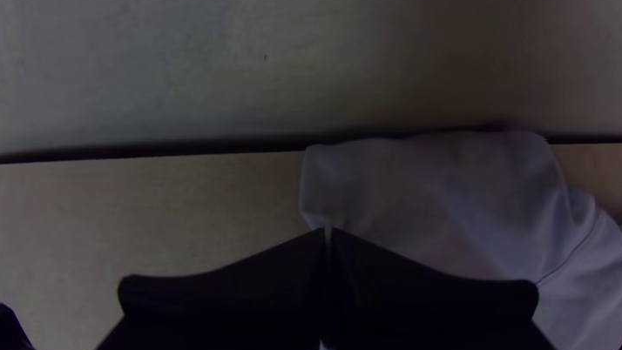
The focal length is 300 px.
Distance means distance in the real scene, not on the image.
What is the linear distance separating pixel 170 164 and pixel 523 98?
0.234 meters

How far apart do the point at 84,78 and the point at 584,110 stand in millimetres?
358

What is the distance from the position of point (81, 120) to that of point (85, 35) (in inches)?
2.95

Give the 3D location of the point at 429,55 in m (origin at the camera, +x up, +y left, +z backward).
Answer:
(0.058, -0.057, -0.131)

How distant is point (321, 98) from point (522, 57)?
11.8 centimetres

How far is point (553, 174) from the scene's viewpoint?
0.157 metres

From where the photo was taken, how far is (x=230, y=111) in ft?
0.530

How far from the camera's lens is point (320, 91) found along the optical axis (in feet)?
0.502

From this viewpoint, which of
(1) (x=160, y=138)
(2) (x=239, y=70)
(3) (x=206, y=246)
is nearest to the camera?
(2) (x=239, y=70)

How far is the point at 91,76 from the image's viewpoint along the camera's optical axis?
11.7cm

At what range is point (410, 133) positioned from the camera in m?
0.198

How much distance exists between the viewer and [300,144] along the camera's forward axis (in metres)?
0.199

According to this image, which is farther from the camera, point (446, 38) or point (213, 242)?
point (213, 242)

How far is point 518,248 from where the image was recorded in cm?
14.4

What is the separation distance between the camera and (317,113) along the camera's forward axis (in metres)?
0.170

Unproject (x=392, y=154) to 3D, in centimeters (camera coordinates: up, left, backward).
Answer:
(1.1, -4.5, -16.4)

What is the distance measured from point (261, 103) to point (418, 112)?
0.310ft

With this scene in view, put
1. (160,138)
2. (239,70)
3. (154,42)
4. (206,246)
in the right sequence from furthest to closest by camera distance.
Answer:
1. (160,138)
2. (206,246)
3. (239,70)
4. (154,42)

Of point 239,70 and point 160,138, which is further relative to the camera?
point 160,138

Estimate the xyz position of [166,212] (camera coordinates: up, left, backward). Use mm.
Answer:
(-23, 83, -159)

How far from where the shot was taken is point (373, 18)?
110mm

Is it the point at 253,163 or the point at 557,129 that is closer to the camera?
the point at 253,163

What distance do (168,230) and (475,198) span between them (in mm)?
177
